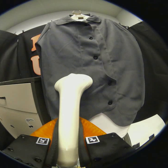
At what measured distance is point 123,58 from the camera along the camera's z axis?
252 mm

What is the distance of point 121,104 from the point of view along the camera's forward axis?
9.94 inches

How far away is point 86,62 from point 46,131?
24.7cm

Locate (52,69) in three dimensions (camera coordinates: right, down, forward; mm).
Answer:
(-106, -61, 243)

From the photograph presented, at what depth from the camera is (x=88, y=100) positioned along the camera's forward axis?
256 mm

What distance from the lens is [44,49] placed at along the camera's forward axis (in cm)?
22.5

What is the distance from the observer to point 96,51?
0.248 metres

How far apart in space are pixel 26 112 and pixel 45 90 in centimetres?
17.0

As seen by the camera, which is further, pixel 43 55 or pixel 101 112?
pixel 101 112

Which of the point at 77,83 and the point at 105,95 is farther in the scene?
the point at 105,95

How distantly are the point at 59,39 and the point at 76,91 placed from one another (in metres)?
0.259

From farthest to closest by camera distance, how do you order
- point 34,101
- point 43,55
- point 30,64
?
point 30,64, point 34,101, point 43,55

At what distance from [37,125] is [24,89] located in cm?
21.0

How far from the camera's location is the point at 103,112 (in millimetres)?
260

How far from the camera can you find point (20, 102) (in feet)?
0.798

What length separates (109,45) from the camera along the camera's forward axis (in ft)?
0.823

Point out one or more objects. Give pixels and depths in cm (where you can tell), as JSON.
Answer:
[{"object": "grey shirt", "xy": [79, 58], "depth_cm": 25.3}, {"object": "hanger", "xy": [77, 15]}, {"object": "drawer cabinet", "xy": [14, 102], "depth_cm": 24.3}, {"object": "white garment steamer", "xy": [69, 112], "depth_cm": 11.4}]

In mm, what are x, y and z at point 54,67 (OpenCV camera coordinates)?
(-100, -67, 245)
